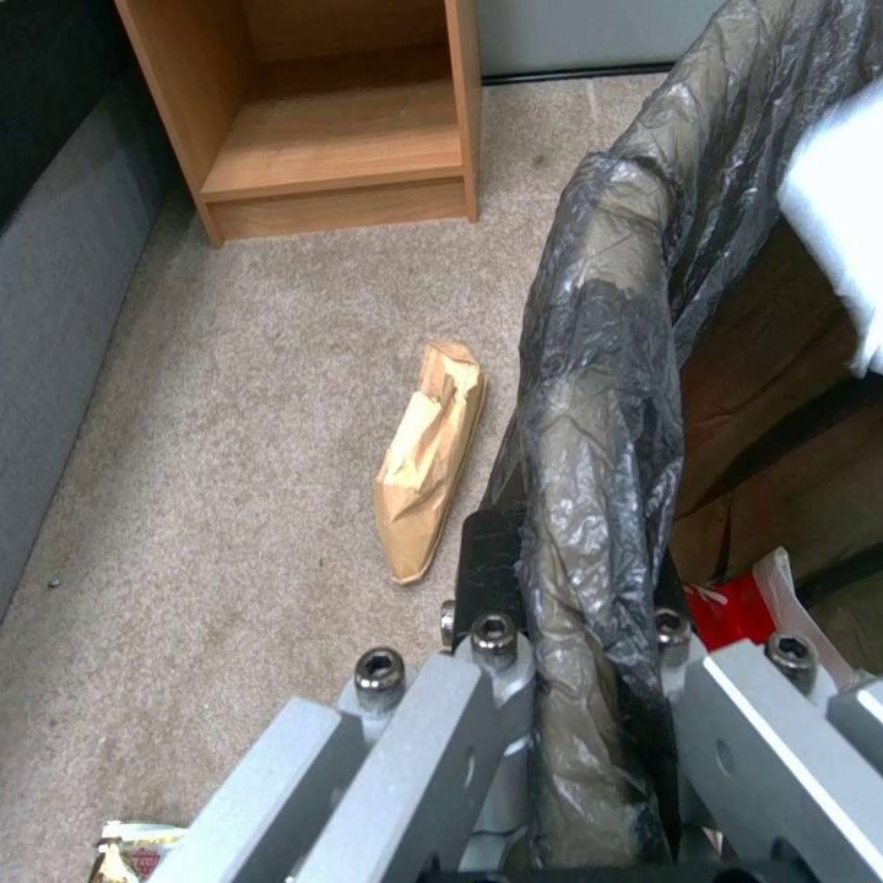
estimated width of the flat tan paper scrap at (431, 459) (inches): 3
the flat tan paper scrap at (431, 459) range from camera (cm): 54
